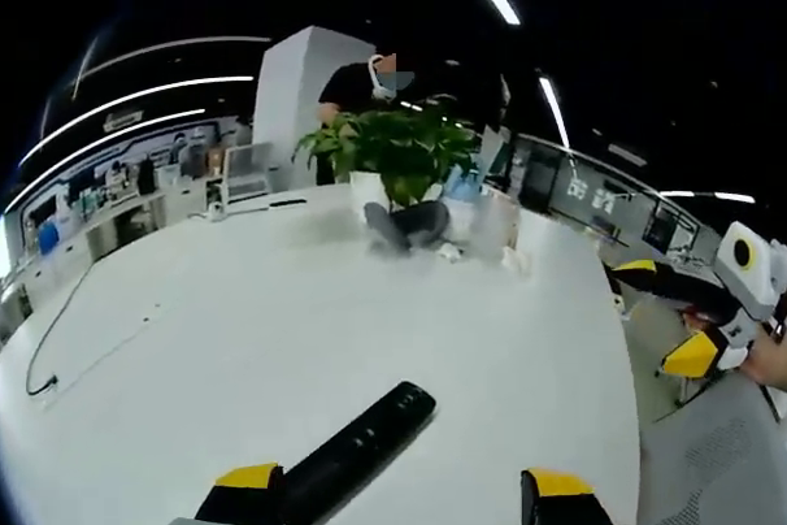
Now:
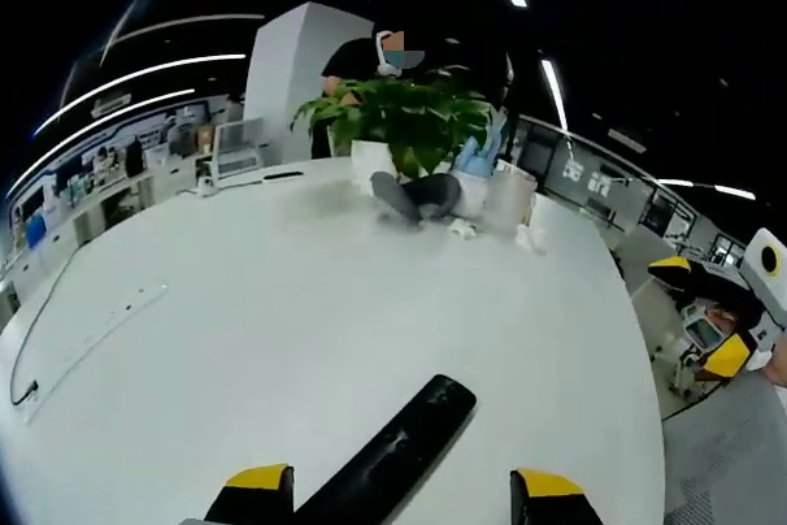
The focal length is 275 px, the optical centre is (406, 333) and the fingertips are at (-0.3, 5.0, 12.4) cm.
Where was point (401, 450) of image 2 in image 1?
[365, 442]
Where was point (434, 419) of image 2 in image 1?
[395, 420]
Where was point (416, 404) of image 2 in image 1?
[380, 406]
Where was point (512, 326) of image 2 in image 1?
[485, 342]
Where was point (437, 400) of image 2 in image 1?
[401, 404]
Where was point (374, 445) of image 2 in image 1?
[342, 437]
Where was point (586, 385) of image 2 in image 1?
[556, 394]
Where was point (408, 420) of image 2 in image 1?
[372, 419]
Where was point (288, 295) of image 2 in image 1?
[286, 313]
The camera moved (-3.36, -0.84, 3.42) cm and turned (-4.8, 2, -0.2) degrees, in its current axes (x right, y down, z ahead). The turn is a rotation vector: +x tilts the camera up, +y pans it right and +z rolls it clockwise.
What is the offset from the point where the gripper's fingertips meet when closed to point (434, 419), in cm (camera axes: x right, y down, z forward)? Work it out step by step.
Match in image 1: (395, 420)
Lens distortion: small
Corrected for the turn = (395, 420) rotated by (4.8, -2, 0.2) degrees = (385, 395)
Shift in x = 385 - 434 = -49 px
Pixels from centre = 385 - 406 = -21 px
Depth = (focal length * move right - pixels from centre * move ahead) / shift = (275 * (-3.36) - (-21) * 3.42) / (-49) = (-924 - (-71.82)) / (-49) = -852.18 / (-49) = 17.4 cm
Right of the camera: about 1.8 cm
Down from the camera: about 5.6 cm
From the fingertips = (right, down, depth) - fingertips = (1.8, 5.6, 17.4) - (-0.3, 5.0, 12.4) = (2.1, 0.6, 5.0) cm
Between the fingers? no
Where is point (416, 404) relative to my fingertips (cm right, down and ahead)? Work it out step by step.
Match in image 1: (380, 406)
Lens distortion: small
Corrected for the turn = (380, 406) rotated by (4.8, -2, 0.2) degrees = (371, 382)
Shift in x = 371 - 416 = -45 px
Pixels from centre = 371 - 406 = -35 px
Depth = (focal length * move right - pixels from centre * move ahead) / shift = (275 * (-3.36) - (-35) * 3.42) / (-45) = (-924 - (-119.7)) / (-45) = -804.3 / (-45) = 17.9 cm
Right of the camera: about 0.7 cm
Down from the camera: about 4.8 cm
From the fingertips = (right, down, depth) - fingertips = (0.7, 4.8, 17.9) - (-0.3, 5.0, 12.4) = (1.0, -0.2, 5.5) cm
Between the fingers? no
